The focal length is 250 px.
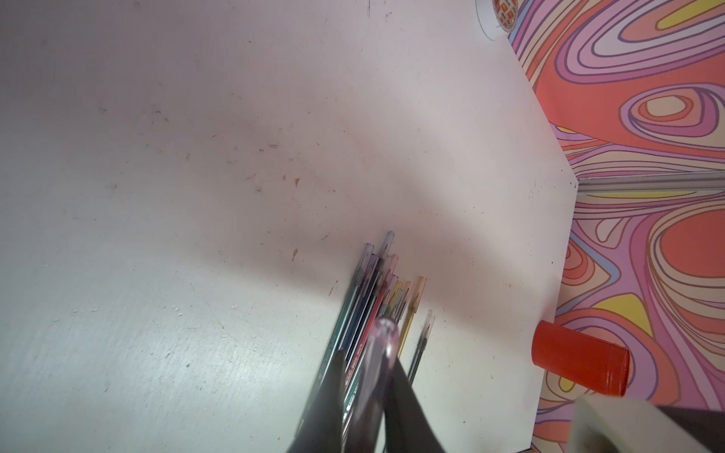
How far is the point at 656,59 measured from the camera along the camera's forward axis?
0.450 metres

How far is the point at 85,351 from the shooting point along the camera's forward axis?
6.27 inches

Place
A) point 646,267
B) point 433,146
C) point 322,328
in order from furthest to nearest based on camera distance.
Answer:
point 646,267 > point 433,146 > point 322,328

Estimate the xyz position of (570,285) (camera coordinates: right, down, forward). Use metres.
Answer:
(0.602, 0.172, 0.739)

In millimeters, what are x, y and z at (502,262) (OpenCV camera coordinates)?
(269, 72, 492)

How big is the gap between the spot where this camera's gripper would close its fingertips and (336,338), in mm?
189

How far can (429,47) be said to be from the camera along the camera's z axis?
33.7 cm

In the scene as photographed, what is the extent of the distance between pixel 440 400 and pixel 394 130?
0.381 m

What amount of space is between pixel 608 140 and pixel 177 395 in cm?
92.6

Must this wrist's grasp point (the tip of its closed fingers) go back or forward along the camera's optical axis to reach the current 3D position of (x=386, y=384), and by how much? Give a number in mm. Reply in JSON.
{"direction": "back", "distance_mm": 17}

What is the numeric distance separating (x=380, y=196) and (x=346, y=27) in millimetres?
167

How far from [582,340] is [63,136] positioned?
0.823 meters

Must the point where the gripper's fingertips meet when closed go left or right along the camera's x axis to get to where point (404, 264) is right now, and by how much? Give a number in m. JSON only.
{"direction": "right", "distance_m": 0.052}

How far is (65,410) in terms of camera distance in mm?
155

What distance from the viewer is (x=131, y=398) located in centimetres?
17.4

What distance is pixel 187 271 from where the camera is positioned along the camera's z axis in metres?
0.188

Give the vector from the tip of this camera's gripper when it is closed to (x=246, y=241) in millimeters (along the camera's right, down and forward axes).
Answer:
(-99, -36, 116)

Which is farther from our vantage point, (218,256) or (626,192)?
(626,192)

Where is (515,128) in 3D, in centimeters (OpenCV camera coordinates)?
(29.8, -17.3, 49.8)

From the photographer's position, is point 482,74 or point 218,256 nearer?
point 218,256

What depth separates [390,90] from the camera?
298 mm

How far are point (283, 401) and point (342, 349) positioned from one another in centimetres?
7.0

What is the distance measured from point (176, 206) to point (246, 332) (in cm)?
11.0

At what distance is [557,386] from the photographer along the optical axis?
67.7 centimetres

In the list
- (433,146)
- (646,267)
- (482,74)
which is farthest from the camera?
(646,267)

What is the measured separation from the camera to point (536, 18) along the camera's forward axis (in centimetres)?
45.4

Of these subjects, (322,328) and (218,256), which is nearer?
(218,256)
